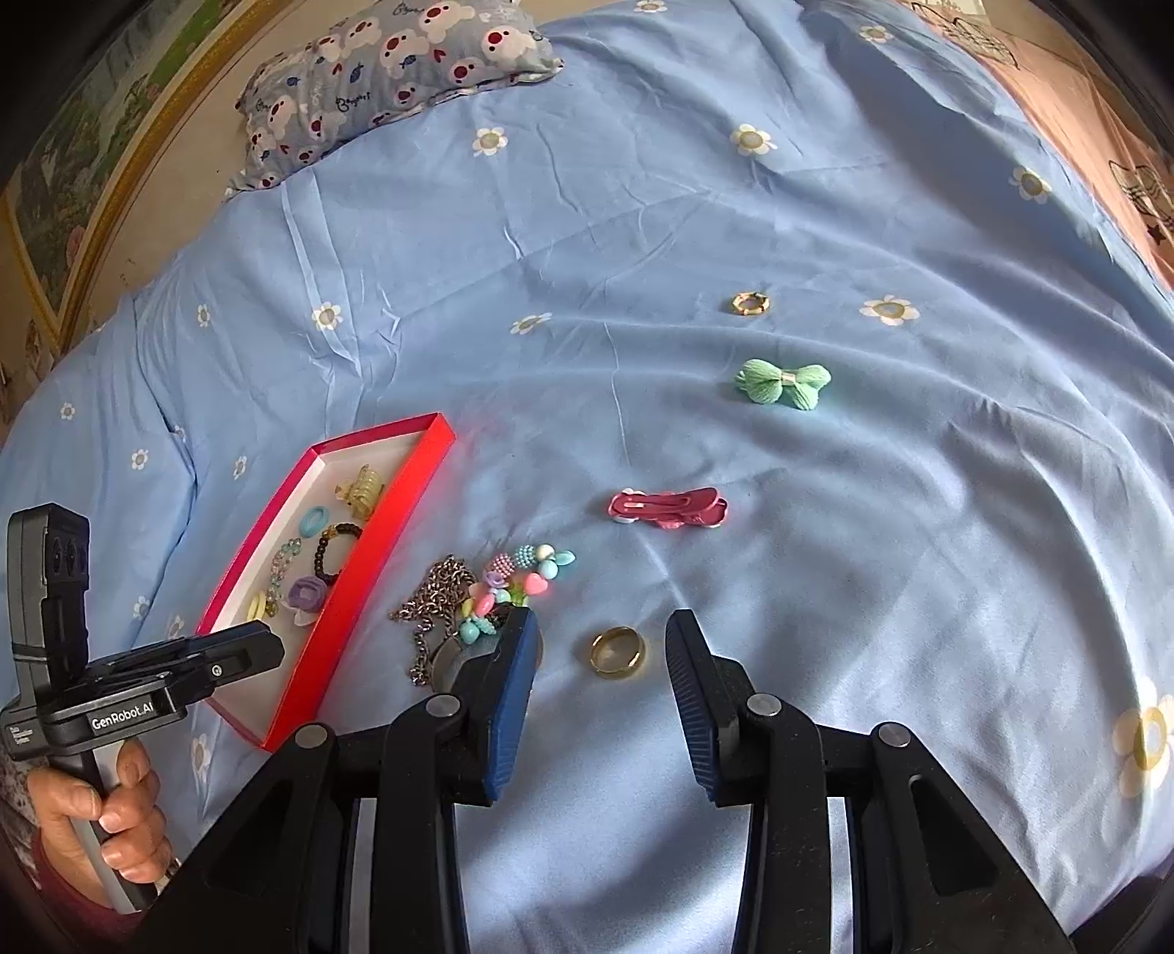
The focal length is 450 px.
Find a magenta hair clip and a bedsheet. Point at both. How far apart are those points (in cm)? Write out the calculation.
Magenta hair clip: at (698, 508), depth ≈ 19.8 cm
Bedsheet: at (943, 551), depth ≈ 14.1 cm
Gap across the image ≈ 9.6 cm
Depth gap = 19.8 - 14.1 = 5.7 cm
Total distance = √(gap across the image² + depth gap²) = √(9.6² + 5.7²) = 11.2 cm
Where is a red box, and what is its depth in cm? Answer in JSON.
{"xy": [263, 707], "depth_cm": 23.2}
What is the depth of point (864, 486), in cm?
17.9
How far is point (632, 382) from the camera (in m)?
0.292
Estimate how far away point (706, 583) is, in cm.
18.2
